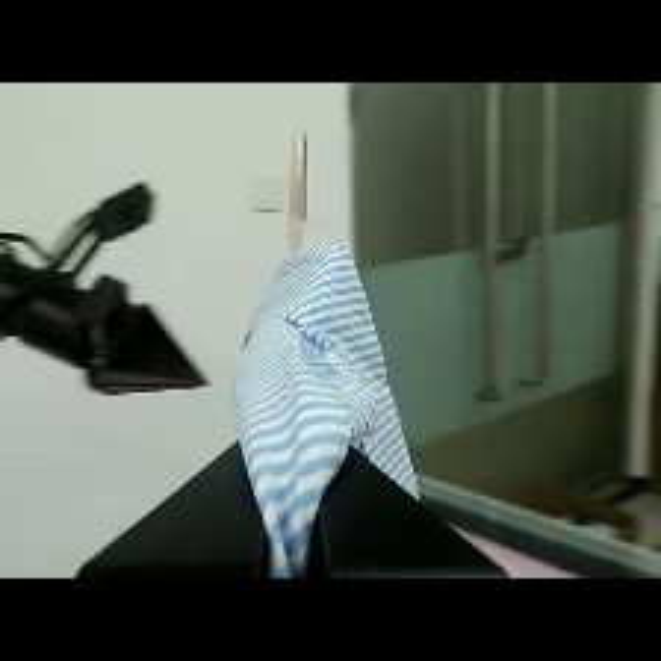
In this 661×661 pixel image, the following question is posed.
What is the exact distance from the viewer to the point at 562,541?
3.995 feet

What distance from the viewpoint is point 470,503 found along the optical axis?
4.815 ft

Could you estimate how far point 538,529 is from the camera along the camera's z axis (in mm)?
1278

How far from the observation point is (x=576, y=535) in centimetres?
122.2

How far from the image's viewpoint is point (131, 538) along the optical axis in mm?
150

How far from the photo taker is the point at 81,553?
125.0cm

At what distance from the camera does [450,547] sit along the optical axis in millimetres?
147

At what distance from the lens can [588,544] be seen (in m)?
1.185
